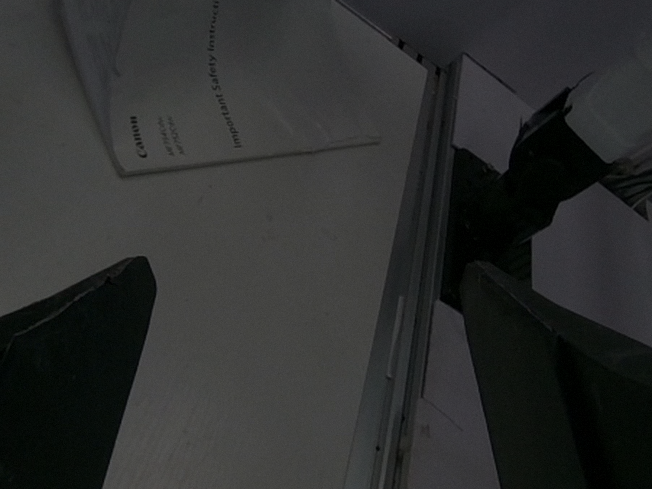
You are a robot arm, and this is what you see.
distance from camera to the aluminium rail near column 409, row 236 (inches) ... 19
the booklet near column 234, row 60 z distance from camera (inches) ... 18
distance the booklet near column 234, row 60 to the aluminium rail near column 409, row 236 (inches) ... 8
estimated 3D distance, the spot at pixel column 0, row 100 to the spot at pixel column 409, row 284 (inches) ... 13
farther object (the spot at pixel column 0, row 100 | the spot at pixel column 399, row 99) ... spot at pixel column 399, row 99
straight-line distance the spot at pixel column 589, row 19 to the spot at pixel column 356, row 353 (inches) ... 20
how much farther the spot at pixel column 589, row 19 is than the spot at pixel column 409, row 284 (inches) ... 8
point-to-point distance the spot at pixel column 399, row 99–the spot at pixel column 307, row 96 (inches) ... 5
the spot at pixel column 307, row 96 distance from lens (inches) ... 20
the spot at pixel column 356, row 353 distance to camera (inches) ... 16
